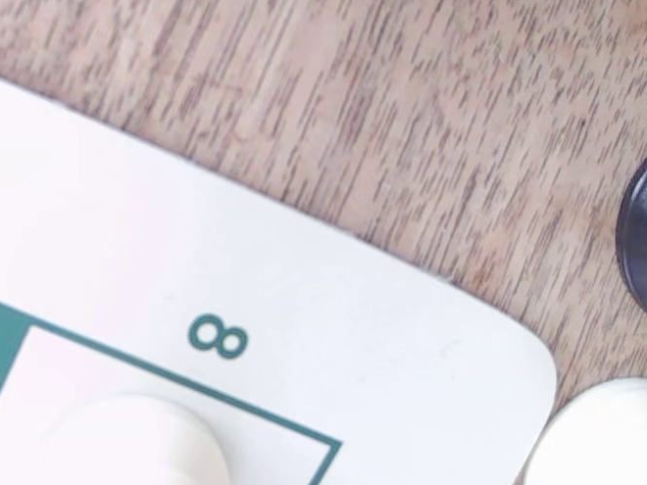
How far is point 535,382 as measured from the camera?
138 mm

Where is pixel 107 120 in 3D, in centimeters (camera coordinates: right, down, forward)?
(-2.2, -1.3, 12.2)

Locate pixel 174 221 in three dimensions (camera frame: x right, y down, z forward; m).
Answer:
(-0.015, -0.002, 0.125)

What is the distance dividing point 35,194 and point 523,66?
0.054 m

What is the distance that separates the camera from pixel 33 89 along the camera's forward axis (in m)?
0.120

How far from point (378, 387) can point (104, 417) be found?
0.101 feet

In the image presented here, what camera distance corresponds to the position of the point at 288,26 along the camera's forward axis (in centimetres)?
12.3

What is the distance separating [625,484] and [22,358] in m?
0.070

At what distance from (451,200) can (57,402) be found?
0.048 meters

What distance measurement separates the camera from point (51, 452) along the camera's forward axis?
0.431 feet

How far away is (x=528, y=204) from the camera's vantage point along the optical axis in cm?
13.3

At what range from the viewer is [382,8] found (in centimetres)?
12.4

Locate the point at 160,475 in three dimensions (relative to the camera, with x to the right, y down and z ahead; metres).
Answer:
(-0.017, 0.024, 0.124)

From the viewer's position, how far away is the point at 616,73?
131mm

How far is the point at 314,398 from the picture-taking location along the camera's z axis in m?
0.135

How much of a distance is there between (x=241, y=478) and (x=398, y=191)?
0.122 feet

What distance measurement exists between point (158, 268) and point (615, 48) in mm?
57

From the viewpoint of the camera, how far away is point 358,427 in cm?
13.7
